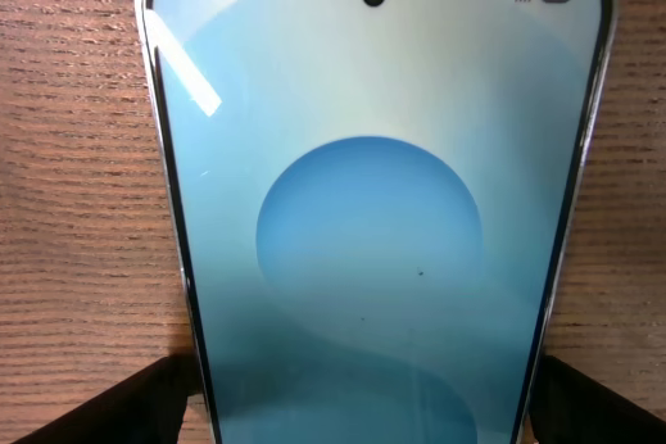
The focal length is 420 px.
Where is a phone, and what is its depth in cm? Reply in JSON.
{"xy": [374, 121], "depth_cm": 6.8}
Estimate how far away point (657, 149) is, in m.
0.080
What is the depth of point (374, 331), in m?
0.083
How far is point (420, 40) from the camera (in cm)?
6.4
